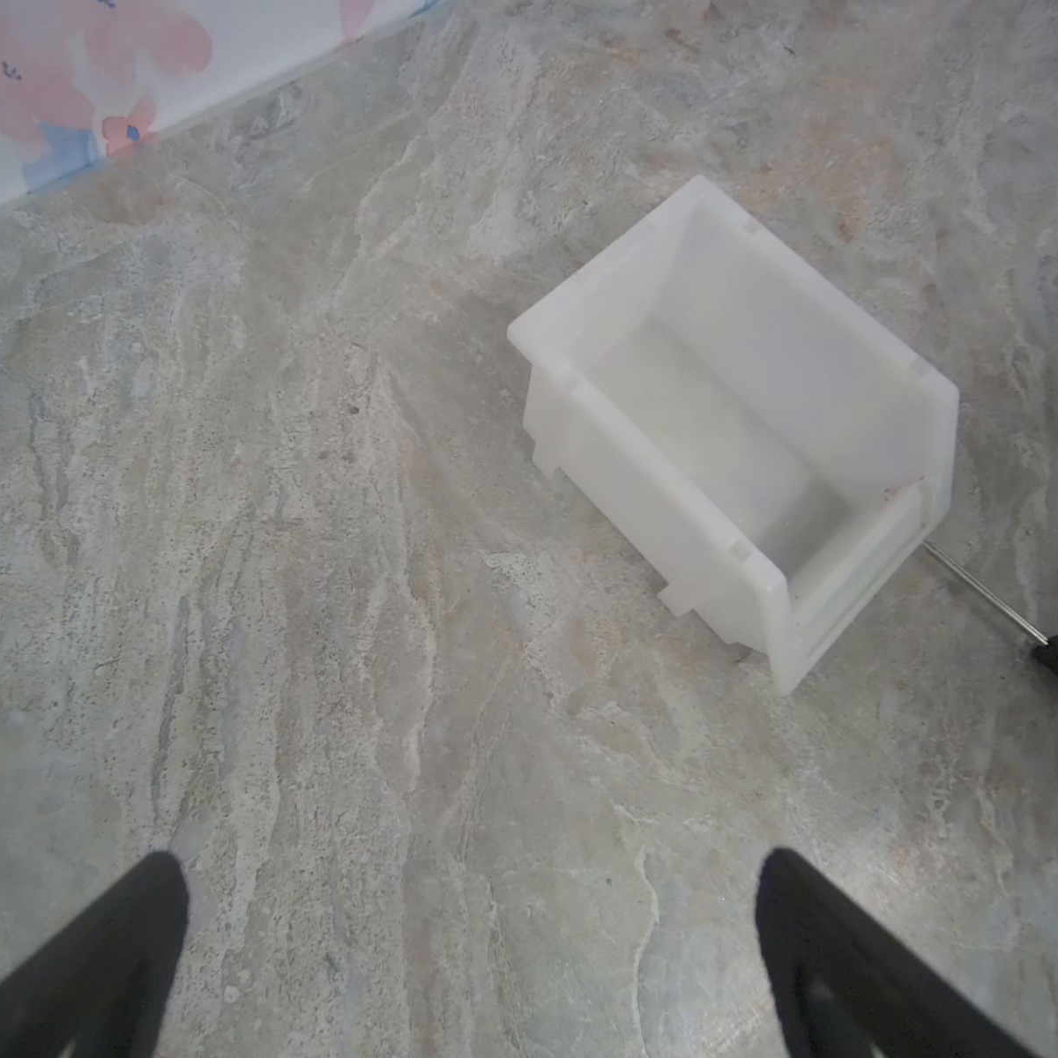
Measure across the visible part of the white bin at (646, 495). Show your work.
Real size ≈ 19.3 cm
Opposite edges: (567, 278), (896, 572)
Size in pixels = √((896 - 567)² + (572 - 278)²) = 441 px
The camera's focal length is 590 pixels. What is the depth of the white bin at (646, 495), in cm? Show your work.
Distance from the camera = focal length · real size / size in pixels = 590 · 19.3 / 441 = 25.8 cm
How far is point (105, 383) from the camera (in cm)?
31.4
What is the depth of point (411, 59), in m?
0.378
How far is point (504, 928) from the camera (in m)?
0.245
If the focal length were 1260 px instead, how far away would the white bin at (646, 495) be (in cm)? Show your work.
Distance from the camera = focal length · real size / size in pixels = 1260 · 19.3 / 441 = 55.1 cm
